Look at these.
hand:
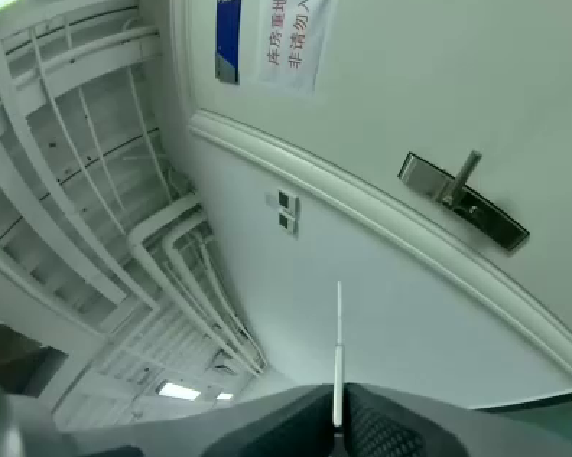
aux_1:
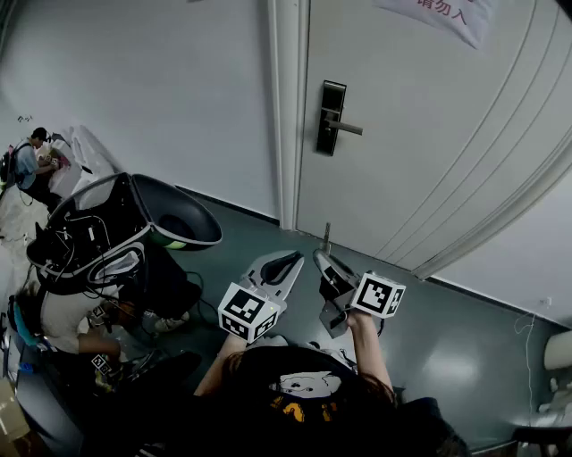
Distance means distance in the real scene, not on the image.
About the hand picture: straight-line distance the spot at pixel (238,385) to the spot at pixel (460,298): 479.0 cm.
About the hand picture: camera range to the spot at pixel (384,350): 103.4 cm.
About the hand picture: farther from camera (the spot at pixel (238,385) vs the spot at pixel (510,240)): The spot at pixel (238,385).
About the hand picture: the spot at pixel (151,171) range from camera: 148.6 cm.
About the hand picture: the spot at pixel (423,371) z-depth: 87.1 cm.
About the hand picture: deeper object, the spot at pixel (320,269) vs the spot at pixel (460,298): The spot at pixel (320,269).
